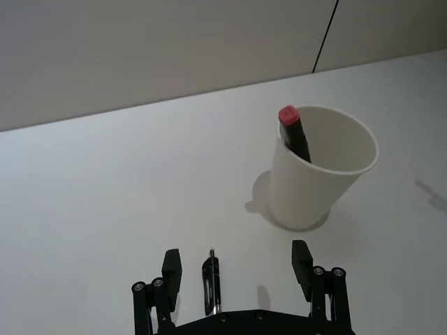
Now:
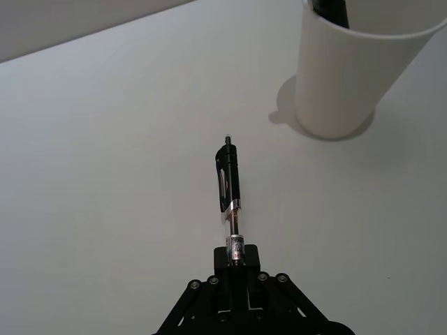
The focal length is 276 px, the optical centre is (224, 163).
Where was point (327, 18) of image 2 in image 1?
[294, 152]
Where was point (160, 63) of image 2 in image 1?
[154, 149]
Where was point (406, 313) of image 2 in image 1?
out of view
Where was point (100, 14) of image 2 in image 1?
[107, 100]
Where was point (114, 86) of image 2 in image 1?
[112, 165]
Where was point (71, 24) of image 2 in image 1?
[79, 106]
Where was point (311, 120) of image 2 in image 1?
[280, 214]
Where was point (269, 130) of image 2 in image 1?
[245, 218]
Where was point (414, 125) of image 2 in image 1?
[361, 222]
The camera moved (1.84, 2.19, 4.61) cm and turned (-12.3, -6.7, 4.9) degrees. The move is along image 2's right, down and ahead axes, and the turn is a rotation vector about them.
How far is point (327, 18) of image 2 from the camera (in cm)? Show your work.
In image 1: (294, 152)
Lens distortion: small
Without the rotation = (294, 152) rotated by (12.3, 6.7, -4.9) degrees = (329, 82)
Disparity in y = 82 - 18 = 64 px
Pixels from centre = 82 - 163 = -81 px
Depth = (focal length × move down - pixels from centre × move ahead) / disparity = (276 × 2.19 - (-81) × 4.61) / 64 = (604.44 - (-373.41)) / 64 = 977.85 / 64 = 15.3 cm
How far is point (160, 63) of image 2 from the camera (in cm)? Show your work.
In image 1: (154, 149)
Lens distortion: small
Without the rotation = (154, 149) rotated by (12.3, 6.7, -4.9) degrees = (182, 94)
Disparity in y = 94 - 63 = 31 px
Pixels from centre = 94 - 163 = -69 px
Depth = (focal length × move down - pixels from centre × move ahead) / disparity = (276 × 2.19 - (-69) × 4.61) / 31 = (604.44 - (-318.09)) / 31 = 922.53 / 31 = 29.8 cm
